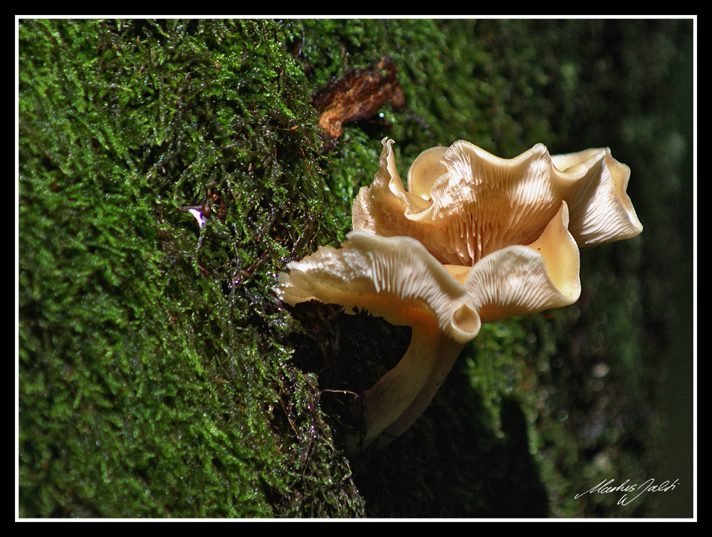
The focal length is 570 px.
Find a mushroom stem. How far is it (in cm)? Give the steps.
Pixel: (398, 388)
Edge pixels: (352, 452), (439, 330)
Size in pixels = √((439 − 352)² + (452 − 330)²) = 150 px
True size ≈ 3.8 cm
Depth = focal length × true size ÷ size in pixels = 570 × 3.8 ÷ 150 = 14.4 cm
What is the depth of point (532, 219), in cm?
14.1
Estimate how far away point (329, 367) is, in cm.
14.6
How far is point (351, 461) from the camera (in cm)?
14.9
